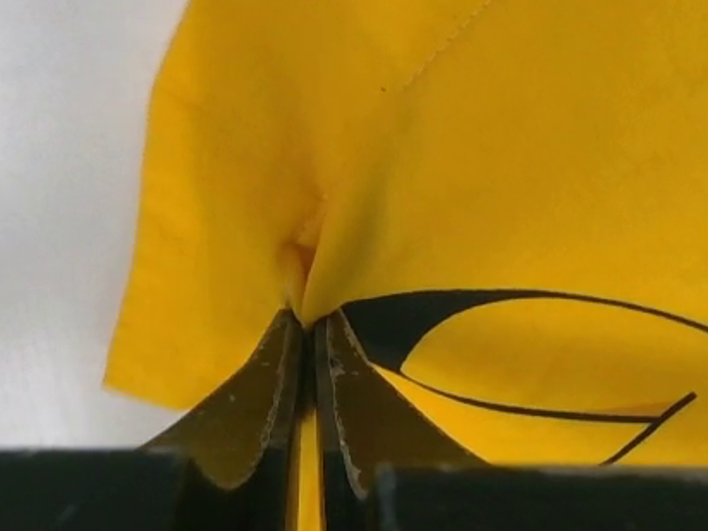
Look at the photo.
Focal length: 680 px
the point at (48, 277) z distance from camera: 16cm
more remote of the point at (358, 284) and the point at (296, 23): the point at (358, 284)
the point at (664, 169) camera distance: 14cm
the point at (145, 115) / the point at (48, 277) distance: 5cm
the point at (145, 115) z distance from camera: 14cm
depth reading for the point at (409, 317): 15cm
the point at (358, 284) distance from the point at (296, 23): 6cm
